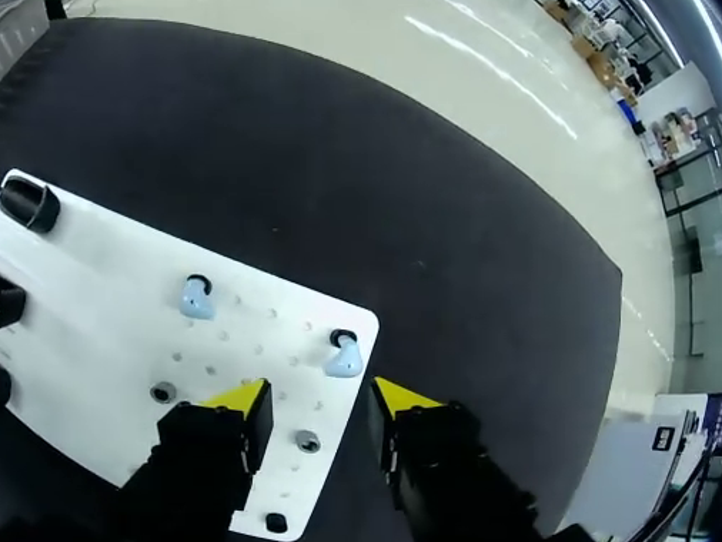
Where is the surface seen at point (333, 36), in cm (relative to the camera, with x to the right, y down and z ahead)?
(-1.9, -21.7, 21.6)

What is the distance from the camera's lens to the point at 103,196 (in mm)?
130

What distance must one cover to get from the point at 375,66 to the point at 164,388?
11.37 inches

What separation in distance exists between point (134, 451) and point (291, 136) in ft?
0.711

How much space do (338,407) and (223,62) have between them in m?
0.254

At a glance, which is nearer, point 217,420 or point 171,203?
point 217,420

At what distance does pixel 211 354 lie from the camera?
137 mm

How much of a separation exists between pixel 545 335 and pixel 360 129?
221 millimetres

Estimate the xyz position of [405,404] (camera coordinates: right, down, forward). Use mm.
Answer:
(16, 44, 93)

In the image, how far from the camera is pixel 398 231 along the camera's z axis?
0.189 metres

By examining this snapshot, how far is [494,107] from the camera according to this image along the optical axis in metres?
0.261

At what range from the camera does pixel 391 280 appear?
0.594 ft

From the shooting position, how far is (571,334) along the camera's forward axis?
23.3cm

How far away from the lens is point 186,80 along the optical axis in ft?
0.528

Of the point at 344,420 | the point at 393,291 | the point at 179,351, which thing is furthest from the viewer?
the point at 393,291

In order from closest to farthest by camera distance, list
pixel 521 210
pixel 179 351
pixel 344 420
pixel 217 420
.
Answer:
pixel 217 420
pixel 179 351
pixel 344 420
pixel 521 210

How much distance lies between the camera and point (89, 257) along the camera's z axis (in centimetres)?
12.0

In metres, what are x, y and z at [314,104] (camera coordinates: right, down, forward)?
(-0.030, -0.118, 0.189)

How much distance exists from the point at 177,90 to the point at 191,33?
8.0 cm

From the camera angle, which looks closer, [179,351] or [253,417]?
[253,417]

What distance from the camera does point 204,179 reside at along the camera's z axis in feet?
0.508

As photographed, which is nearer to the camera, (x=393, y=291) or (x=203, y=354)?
(x=203, y=354)

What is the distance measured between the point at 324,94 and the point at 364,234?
11.1 centimetres
